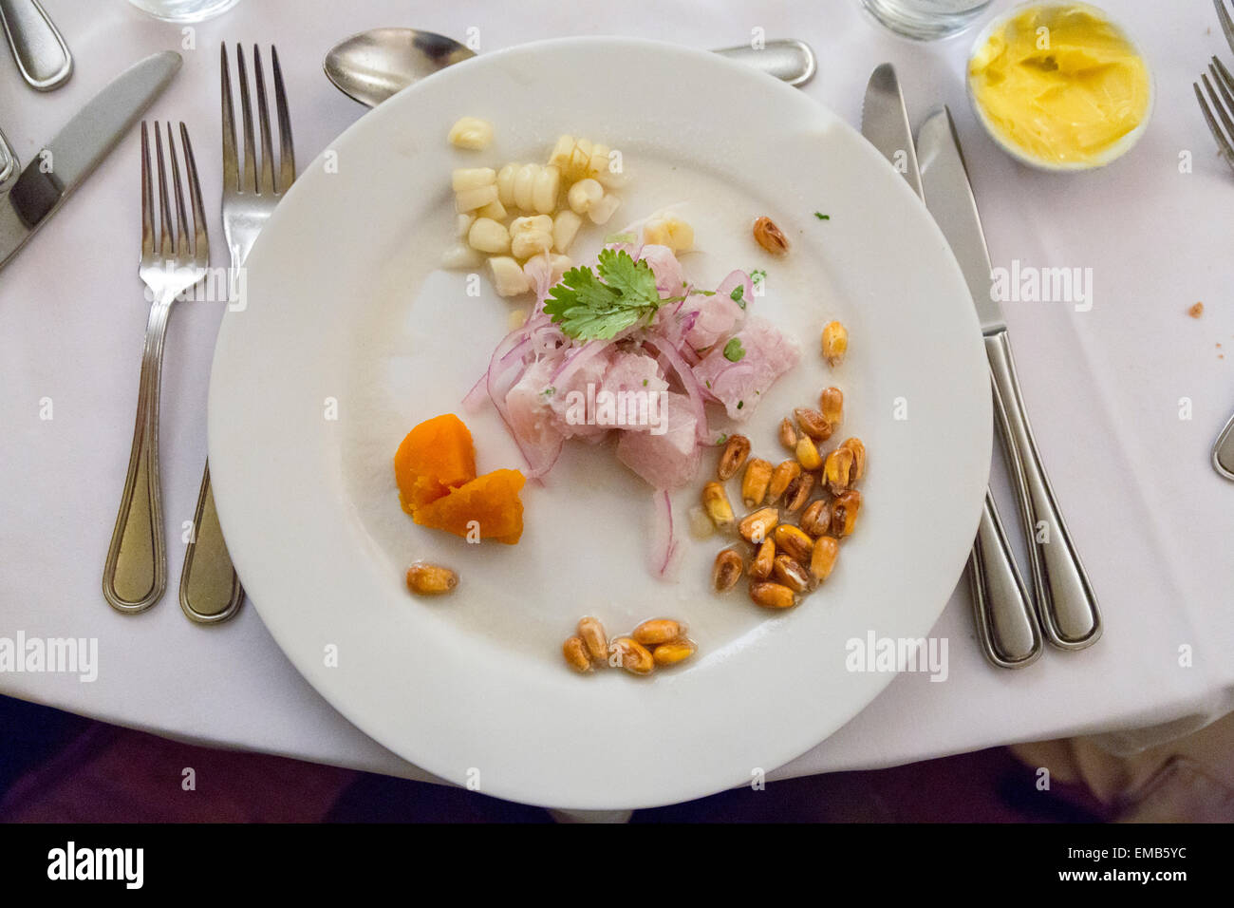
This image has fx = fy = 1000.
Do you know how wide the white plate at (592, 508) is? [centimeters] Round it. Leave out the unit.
27
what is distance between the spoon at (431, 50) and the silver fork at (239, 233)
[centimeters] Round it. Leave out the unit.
10
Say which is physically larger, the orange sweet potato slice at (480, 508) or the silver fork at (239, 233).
silver fork
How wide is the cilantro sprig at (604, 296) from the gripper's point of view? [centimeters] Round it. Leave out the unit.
3
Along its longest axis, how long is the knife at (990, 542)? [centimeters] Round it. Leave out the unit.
22
